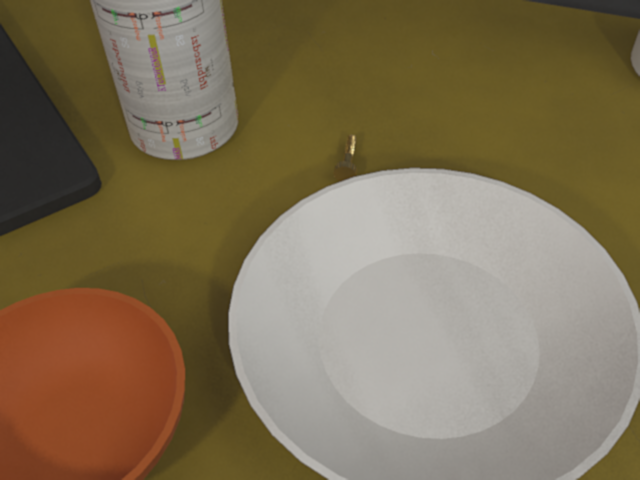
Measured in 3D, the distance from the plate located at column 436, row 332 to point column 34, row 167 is 222 millimeters.
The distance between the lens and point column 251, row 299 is 299 millimeters.
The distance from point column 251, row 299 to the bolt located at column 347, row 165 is 101 millimeters.
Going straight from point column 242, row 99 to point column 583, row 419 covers 261 millimeters.
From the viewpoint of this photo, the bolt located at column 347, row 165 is 366 millimeters away.
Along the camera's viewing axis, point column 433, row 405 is 284 millimeters out.
